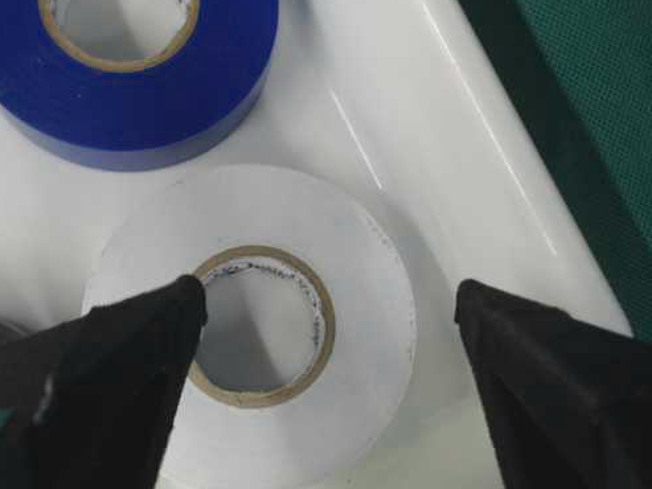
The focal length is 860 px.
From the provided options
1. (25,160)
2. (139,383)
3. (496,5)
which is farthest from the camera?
(496,5)

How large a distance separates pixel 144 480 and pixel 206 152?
0.379ft

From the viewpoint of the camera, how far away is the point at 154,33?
223mm

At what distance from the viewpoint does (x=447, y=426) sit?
0.713 ft

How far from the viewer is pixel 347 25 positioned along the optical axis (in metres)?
0.224

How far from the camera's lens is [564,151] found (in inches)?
9.60

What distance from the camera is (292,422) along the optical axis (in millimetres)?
195

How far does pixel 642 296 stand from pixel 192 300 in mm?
144

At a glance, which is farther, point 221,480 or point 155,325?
point 221,480

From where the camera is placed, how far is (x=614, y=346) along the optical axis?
0.357 feet

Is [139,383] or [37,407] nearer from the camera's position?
[37,407]

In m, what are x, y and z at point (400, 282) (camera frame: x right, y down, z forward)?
(0.017, 0.009, 0.203)

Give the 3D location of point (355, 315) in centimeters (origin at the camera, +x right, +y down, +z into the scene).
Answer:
(0.7, 1.7, 20.1)

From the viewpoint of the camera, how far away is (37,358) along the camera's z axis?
0.103 meters

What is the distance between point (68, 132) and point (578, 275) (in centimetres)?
12.1

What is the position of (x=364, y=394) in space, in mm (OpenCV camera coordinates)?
(9, 35, 198)

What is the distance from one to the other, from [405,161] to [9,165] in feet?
0.327

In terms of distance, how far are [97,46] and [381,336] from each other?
10.2cm

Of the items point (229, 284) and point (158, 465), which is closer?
point (158, 465)

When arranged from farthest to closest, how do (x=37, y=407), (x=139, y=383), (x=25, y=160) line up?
(x=25, y=160)
(x=139, y=383)
(x=37, y=407)

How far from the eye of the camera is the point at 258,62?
0.211 meters

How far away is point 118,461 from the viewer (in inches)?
4.84

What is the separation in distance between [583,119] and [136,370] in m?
0.172
